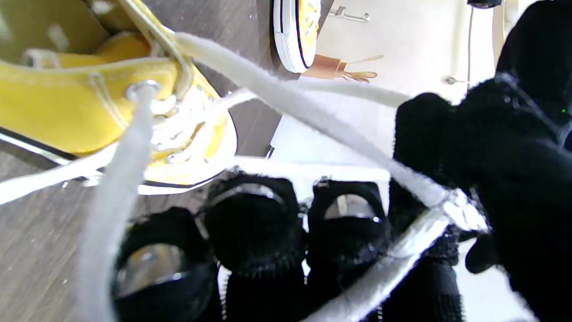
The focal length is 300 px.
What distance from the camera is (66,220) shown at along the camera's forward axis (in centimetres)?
17.5

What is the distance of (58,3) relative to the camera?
0.128 metres

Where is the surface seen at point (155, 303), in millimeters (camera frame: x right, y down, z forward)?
(-25, 28, 59)

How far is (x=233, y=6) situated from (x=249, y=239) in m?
0.283

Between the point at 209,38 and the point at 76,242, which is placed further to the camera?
the point at 209,38

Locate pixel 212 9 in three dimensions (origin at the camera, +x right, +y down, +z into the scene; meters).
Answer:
(-0.060, -0.125, 0.260)

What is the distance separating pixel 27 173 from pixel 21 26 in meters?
0.063

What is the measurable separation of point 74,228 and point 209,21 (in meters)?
0.184

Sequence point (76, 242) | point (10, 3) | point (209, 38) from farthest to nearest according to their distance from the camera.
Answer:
point (209, 38) → point (76, 242) → point (10, 3)

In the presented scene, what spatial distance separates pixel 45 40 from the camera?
12.6 cm

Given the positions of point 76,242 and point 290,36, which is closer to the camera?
point 76,242

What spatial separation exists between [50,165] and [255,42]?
10.72 inches

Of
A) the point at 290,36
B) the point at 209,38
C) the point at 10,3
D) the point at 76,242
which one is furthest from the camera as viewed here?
the point at 290,36

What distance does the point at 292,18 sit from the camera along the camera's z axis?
0.368m

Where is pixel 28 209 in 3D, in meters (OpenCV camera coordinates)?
(-0.123, 0.023, 0.151)

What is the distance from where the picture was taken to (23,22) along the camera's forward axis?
0.118 m

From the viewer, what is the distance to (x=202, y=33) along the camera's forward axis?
25.4 cm

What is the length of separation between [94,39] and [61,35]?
15 millimetres

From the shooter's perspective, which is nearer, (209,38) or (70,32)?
(70,32)

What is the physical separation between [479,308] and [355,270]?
1.331 feet

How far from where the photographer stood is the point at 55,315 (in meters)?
0.185

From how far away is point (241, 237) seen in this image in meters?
0.067

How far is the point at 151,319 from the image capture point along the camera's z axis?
0.060 m
